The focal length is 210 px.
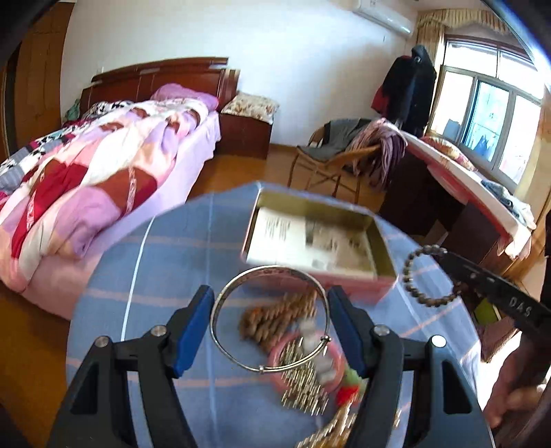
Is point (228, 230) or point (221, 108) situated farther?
point (221, 108)

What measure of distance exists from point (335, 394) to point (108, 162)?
849 mm

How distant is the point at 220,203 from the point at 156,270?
0.523 feet

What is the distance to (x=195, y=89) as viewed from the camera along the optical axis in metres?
1.65

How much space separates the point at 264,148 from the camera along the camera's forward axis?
2018 mm

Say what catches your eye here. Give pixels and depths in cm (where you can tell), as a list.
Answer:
- wicker chair [331, 162]: 110.2 cm
- blue striped cloth [179, 261]: 24.8 cm
- desk [465, 179]
- bed [103, 165]: 54.0 cm
- brown bead strand [279, 315]
- open tin box [317, 238]: 33.1 cm

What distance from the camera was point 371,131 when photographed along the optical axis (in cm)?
98.3

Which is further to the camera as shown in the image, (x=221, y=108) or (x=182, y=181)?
(x=221, y=108)

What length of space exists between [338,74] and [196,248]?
2541 mm

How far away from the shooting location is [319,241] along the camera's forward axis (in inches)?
12.84

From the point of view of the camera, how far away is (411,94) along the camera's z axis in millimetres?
1370

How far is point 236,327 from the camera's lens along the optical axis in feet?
0.67

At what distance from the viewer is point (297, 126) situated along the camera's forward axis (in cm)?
220.0

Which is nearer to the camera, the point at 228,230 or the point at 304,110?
the point at 228,230

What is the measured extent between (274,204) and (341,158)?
89.6 centimetres

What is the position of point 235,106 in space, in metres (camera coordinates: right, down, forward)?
(-0.320, -1.236, 1.745)

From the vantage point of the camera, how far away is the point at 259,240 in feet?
0.99

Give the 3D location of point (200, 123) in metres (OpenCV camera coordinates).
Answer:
(-0.502, -0.816, 1.331)
